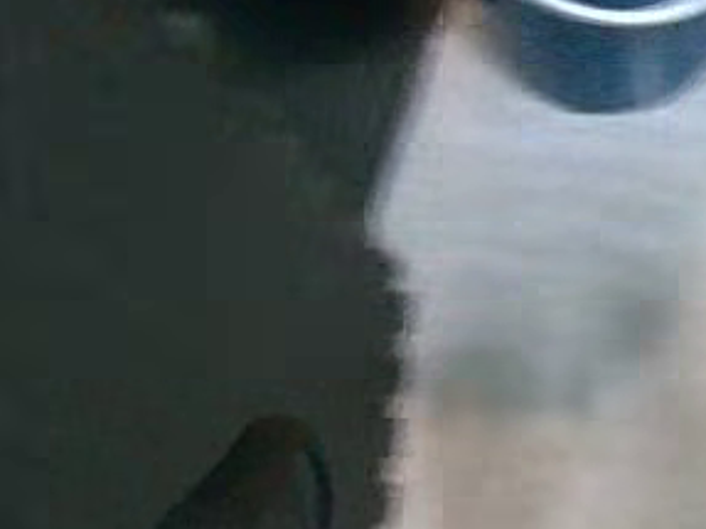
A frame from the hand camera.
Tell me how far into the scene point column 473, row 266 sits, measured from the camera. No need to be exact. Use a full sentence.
In camera coordinates, point column 473, row 266 has a depth of 81 cm.
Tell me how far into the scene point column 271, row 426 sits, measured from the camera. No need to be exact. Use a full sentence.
In camera coordinates, point column 271, row 426 has a depth of 11 cm.
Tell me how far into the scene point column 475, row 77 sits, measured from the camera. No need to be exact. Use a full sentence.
In camera coordinates, point column 475, row 77 has a depth of 89 cm.
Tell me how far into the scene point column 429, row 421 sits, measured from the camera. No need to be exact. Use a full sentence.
In camera coordinates, point column 429, row 421 has a depth of 76 cm.
